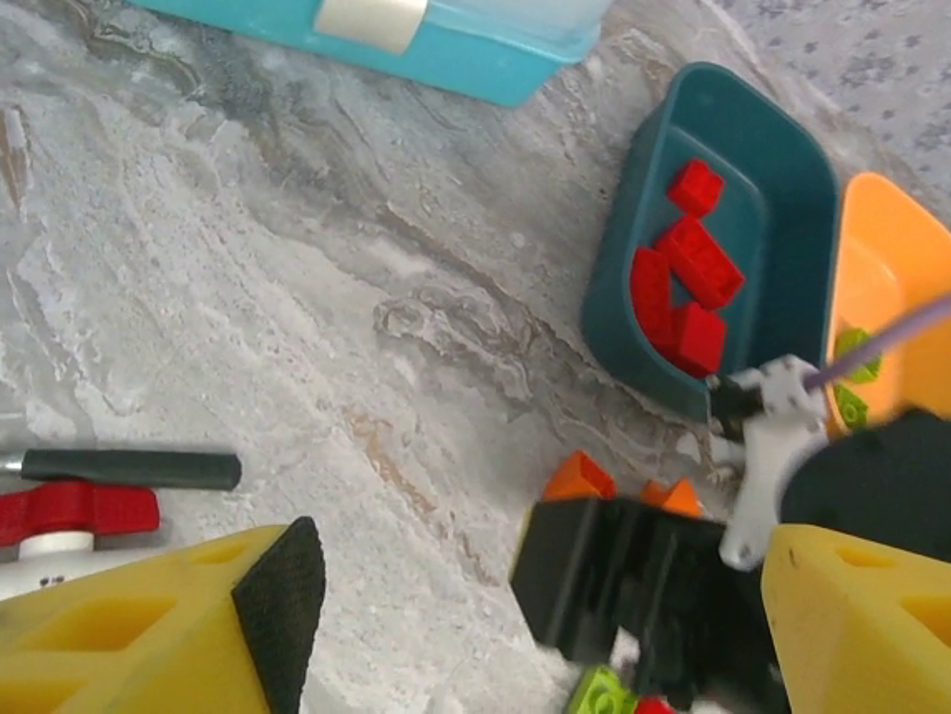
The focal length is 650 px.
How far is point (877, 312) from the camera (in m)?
0.571
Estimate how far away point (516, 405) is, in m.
0.384
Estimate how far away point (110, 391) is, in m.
0.289
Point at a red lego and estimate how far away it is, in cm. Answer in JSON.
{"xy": [704, 266], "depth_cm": 45.7}
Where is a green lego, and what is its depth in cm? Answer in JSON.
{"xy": [596, 684], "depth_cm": 34.9}
